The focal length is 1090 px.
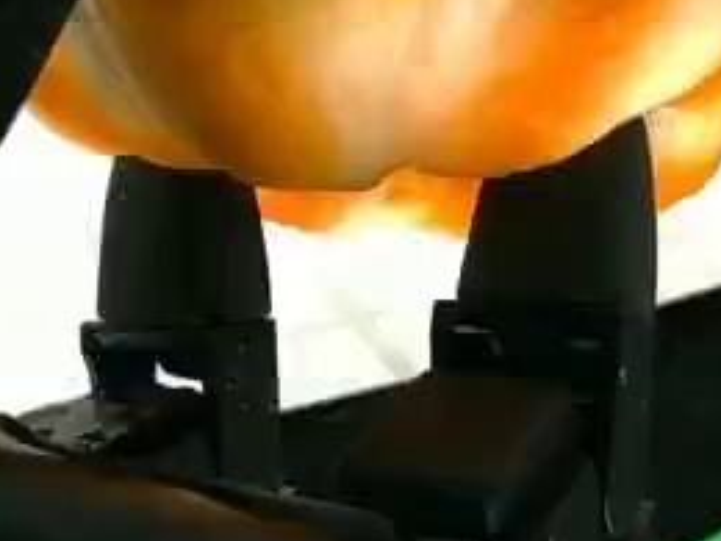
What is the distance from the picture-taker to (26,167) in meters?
0.28

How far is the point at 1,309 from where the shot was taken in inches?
14.40

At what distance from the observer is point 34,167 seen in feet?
0.92

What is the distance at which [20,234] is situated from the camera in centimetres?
31.5

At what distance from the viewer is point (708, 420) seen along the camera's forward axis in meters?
0.80

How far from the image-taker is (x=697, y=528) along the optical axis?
77.7 centimetres
